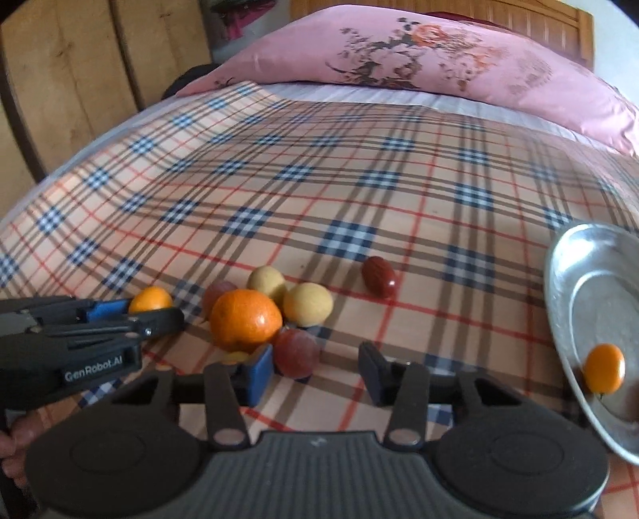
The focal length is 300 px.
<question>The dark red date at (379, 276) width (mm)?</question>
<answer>24 millimetres</answer>
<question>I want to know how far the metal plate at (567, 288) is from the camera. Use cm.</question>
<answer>17.1 centimetres</answer>
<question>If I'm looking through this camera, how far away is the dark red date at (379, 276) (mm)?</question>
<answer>188 millimetres</answer>
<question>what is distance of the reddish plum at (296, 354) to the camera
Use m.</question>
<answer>0.153 metres</answer>
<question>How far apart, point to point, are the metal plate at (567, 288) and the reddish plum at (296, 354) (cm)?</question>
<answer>20.6 centimetres</answer>
